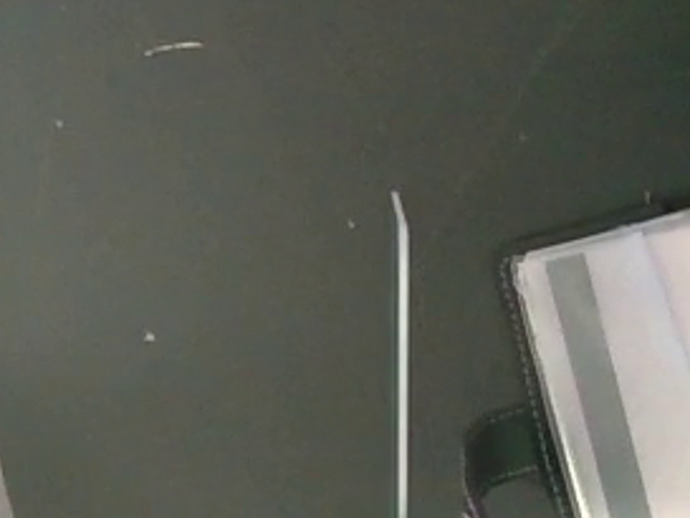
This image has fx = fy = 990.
I'd like the distance from the camera to the spot at x=82, y=390. Give it in centimetres.

50.7 centimetres

Please compare the spot at x=59, y=188 and the spot at x=200, y=147 and say which is nearer to the camera.

the spot at x=200, y=147

What's the 3D distance the spot at x=655, y=180 to the spot at x=132, y=314 (centimetres)?

27.9 centimetres

closest to cam between the spot at x=200, y=286 and the spot at x=655, y=180?

the spot at x=655, y=180

